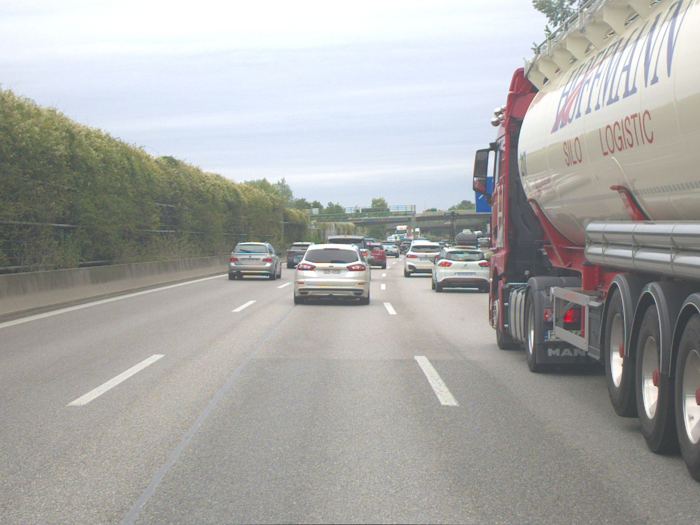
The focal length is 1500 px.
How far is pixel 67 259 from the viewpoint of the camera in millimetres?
34970

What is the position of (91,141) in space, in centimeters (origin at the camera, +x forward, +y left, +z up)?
(3943, 680, 316)

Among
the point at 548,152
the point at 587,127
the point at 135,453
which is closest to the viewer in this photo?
the point at 135,453

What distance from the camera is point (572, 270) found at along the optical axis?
63.7 ft

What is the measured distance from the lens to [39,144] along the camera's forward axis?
32397 millimetres

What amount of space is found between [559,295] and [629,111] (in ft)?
14.7

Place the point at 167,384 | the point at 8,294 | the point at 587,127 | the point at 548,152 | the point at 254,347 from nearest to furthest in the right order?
the point at 587,127 < the point at 167,384 < the point at 548,152 < the point at 254,347 < the point at 8,294

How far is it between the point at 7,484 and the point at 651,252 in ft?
16.8

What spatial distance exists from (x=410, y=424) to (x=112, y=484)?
3739mm

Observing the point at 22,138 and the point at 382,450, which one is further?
the point at 22,138

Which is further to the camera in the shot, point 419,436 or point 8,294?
point 8,294

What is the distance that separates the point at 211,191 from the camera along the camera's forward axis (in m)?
66.5

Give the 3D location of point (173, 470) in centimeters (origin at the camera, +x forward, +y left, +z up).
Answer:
(993, 117, -137)

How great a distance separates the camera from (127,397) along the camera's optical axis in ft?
47.5

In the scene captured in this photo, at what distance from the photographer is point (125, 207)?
44.4 meters

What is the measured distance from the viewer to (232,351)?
2017 centimetres

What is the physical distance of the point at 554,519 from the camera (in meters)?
8.41

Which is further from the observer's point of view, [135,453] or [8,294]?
[8,294]

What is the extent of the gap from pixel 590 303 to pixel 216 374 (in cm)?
433

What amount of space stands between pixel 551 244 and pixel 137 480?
35.6 feet

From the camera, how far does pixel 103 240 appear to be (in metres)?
41.6

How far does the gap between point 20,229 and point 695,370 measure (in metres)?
24.6

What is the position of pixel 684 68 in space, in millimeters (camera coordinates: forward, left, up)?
(9950, -2218, 1282)
